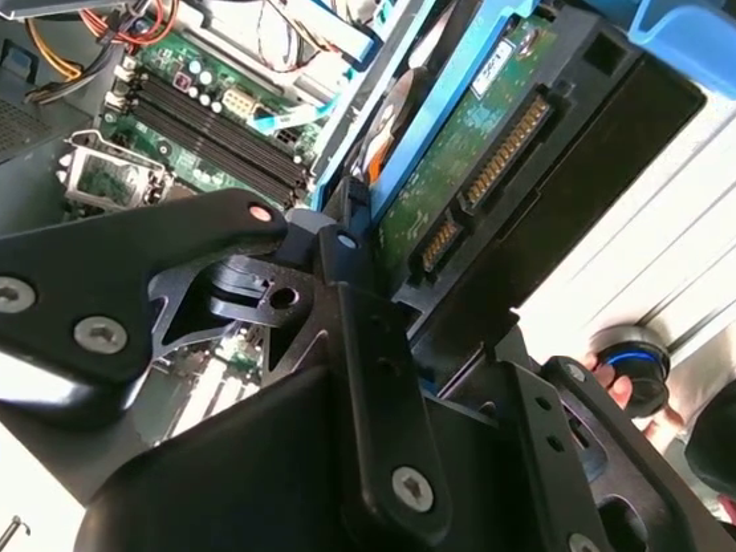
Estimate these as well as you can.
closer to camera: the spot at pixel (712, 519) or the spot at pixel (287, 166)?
The spot at pixel (712, 519) sits closer.

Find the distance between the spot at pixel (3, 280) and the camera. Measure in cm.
It's roughly 6.8 centimetres from the lens.

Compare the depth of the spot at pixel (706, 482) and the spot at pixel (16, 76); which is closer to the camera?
The spot at pixel (16, 76).

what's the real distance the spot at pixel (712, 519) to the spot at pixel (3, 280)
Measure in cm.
Close to 12.0 centimetres.

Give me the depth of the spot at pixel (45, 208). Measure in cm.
Roughly 39.6 centimetres from the viewpoint.

